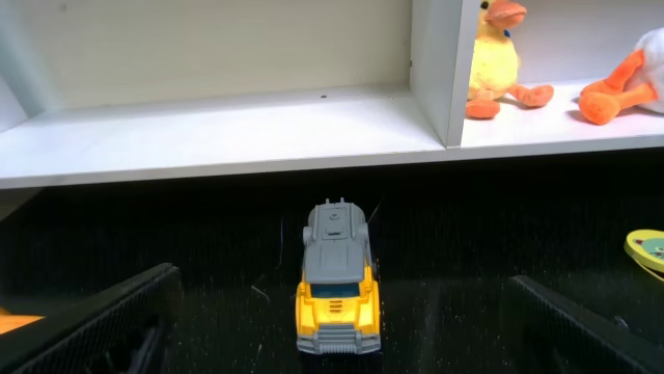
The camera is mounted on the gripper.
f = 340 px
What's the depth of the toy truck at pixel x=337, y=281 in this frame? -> 21.6 cm.
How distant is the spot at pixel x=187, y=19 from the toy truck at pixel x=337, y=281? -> 37.8 cm.
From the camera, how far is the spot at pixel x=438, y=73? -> 30.2 cm.
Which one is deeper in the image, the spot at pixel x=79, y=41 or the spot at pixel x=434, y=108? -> The spot at pixel x=79, y=41.
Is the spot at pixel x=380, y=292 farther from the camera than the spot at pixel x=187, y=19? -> No.
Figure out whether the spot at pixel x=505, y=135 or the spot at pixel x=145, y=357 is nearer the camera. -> The spot at pixel x=145, y=357.
